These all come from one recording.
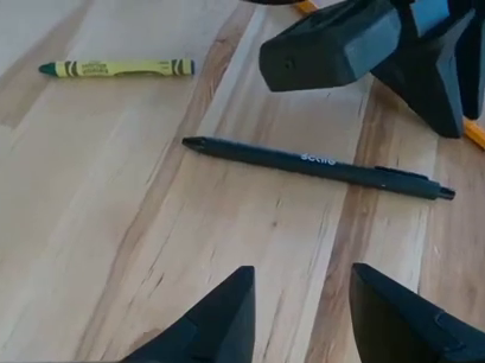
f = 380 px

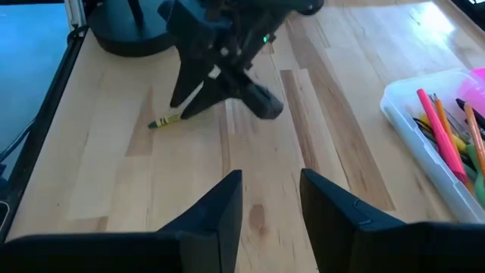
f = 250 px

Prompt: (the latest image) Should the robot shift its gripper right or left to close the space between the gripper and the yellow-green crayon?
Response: Left

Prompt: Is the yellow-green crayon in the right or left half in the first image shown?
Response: Left

